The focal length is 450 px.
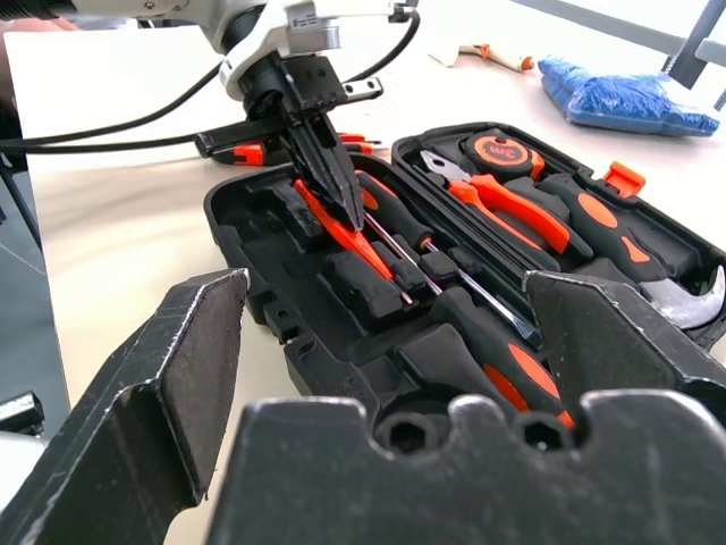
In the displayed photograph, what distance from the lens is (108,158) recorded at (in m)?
0.35

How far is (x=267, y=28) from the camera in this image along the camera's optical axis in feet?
0.74

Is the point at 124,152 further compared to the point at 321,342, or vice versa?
the point at 124,152

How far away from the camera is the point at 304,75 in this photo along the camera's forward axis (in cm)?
26.4

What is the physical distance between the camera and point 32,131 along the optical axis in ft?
1.22

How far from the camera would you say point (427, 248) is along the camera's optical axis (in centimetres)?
29.0

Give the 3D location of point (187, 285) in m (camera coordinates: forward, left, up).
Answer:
(0.079, 0.030, -0.002)

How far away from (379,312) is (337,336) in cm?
2.6

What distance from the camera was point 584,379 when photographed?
0.08m

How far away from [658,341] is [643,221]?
1.023ft

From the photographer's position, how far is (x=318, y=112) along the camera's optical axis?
278 millimetres

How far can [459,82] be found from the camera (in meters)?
0.60

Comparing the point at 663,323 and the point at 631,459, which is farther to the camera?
the point at 663,323

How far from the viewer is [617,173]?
1.158ft

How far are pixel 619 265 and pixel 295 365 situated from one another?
21.7cm

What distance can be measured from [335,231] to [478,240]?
89 mm

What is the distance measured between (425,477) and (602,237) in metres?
0.30

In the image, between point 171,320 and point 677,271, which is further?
point 677,271

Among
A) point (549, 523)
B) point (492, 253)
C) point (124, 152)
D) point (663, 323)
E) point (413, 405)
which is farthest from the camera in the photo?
point (124, 152)

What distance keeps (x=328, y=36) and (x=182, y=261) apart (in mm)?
157

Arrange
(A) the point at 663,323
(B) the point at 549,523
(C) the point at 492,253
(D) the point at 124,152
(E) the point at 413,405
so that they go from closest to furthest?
(B) the point at 549,523 < (A) the point at 663,323 < (E) the point at 413,405 < (C) the point at 492,253 < (D) the point at 124,152

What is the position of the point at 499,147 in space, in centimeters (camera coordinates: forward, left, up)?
(37.8, -12.0, 10.6)

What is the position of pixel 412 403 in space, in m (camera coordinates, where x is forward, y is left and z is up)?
(0.208, -0.025, -0.061)
